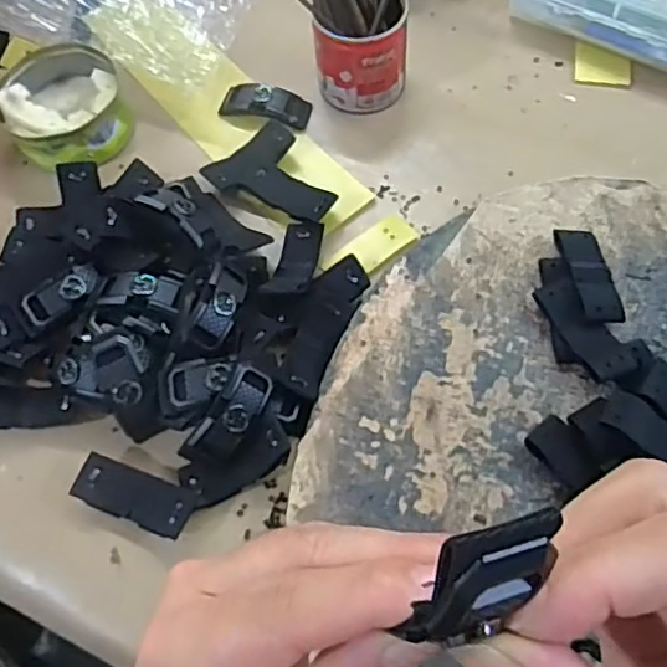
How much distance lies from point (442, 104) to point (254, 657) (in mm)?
423

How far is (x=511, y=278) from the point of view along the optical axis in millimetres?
424

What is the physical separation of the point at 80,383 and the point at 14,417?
4.7 cm

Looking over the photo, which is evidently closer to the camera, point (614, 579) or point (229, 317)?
point (614, 579)

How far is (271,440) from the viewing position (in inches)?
15.08

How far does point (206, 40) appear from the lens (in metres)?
0.531

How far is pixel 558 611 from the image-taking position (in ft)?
0.516

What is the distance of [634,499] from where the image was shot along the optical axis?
171 mm

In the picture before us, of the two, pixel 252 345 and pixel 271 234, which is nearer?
pixel 252 345

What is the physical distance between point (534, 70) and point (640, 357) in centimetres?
24.9

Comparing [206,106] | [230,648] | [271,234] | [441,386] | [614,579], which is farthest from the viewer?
[206,106]

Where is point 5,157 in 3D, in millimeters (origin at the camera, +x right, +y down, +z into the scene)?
(-237, -128, 508)

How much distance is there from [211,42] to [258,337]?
0.859 ft

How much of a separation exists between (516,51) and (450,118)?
0.287 feet

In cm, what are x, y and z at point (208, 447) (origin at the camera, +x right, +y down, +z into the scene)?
(-6.5, 5.9, 37.9)

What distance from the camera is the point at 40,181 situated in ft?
1.632

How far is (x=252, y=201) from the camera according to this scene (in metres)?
0.475

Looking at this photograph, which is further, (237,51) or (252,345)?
(237,51)

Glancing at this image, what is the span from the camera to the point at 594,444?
36.3 cm

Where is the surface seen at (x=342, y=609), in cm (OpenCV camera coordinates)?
(0.2, 6.2, 16.7)

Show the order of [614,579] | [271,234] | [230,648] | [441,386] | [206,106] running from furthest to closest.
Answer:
[206,106] → [271,234] → [441,386] → [230,648] → [614,579]

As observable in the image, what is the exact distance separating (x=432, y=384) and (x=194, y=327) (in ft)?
0.446

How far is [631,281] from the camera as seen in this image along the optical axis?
418 mm
